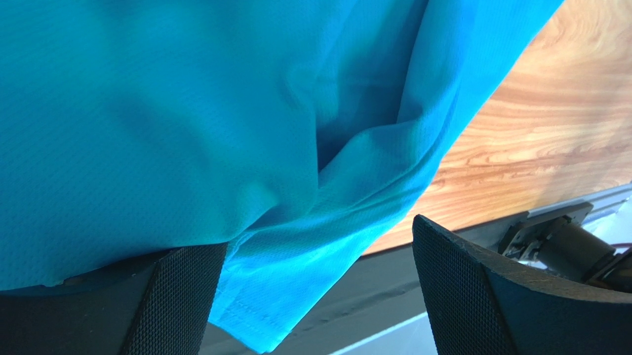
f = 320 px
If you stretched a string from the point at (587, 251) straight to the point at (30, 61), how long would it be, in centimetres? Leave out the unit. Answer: 48.2
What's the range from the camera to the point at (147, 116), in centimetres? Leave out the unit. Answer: 10.2
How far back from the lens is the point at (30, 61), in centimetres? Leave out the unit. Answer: 8.3
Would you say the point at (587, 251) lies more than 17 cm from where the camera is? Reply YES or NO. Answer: YES
